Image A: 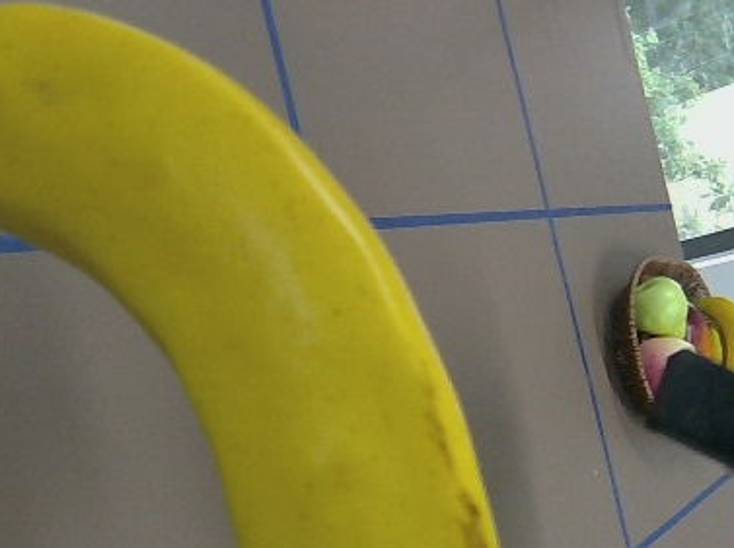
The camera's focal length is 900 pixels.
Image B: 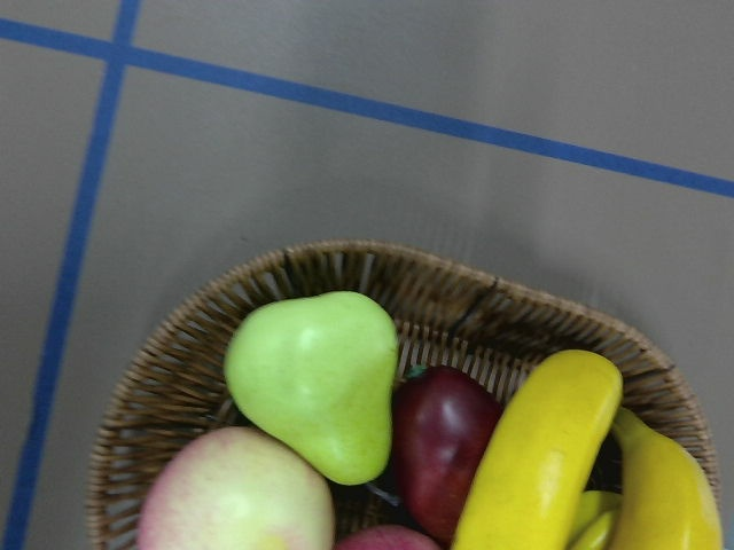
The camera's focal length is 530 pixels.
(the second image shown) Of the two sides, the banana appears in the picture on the right.
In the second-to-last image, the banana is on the left.
